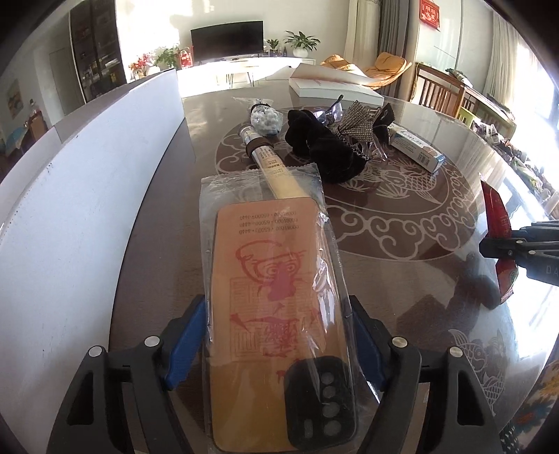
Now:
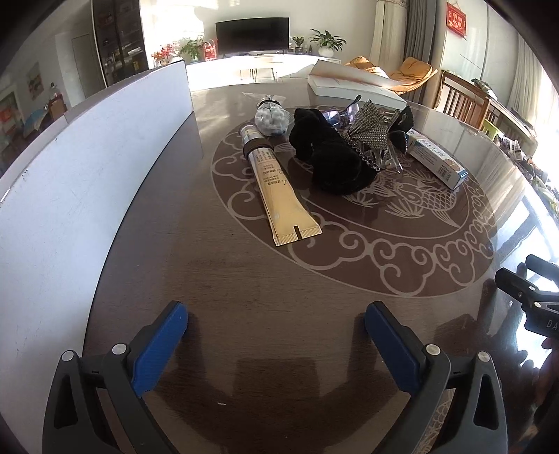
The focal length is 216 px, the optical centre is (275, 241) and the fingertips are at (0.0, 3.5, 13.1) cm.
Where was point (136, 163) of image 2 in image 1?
[142, 166]
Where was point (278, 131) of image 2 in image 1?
[273, 131]
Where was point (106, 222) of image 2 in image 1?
[121, 221]
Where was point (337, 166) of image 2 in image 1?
[332, 158]
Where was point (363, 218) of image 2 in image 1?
[358, 200]
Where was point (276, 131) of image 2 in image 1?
[271, 131]
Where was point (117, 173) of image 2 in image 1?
[128, 175]
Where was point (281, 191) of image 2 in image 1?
[287, 182]
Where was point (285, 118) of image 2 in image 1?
[278, 119]
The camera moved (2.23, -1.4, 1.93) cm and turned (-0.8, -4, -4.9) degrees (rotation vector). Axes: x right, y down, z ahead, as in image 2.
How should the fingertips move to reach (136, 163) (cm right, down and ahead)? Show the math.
In image 1: (142, 166)
Lens distortion: too large to triangulate
Depth ≈ 17.7 cm
Right of the camera ≈ -14.2 cm
Down from the camera ≈ -7.9 cm
Offset = (right, down, depth) − fingertips = (-14.2, -7.9, 17.7) − (0.0, 3.5, 13.1) = (-14.2, -11.4, 4.6) cm
Between the fingers? no
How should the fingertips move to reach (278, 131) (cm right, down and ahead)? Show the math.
In image 1: (273, 131)
Lens distortion: small
With the camera's turn undone = (273, 131) rotated by (0.8, 4, 4.9) degrees = (298, 128)
Shift in x = 298 − 278 = 20 px
Pixels from centre = 298 − 275 = 23 px
Depth = (focal length × move right − pixels from centre × move ahead) ÷ shift = (216 × 2.23 − 23 × 1.93) ÷ 20 = (481.68 − 44.39) ÷ 20 = 437.29 ÷ 20 = 21.9 cm
Right of the camera ≈ 0.4 cm
Down from the camera ≈ -12.3 cm
Offset = (right, down, depth) − fingertips = (0.4, -12.3, 21.9) − (0.0, 3.5, 13.1) = (0.4, -15.8, 8.8) cm
Between the fingers? no
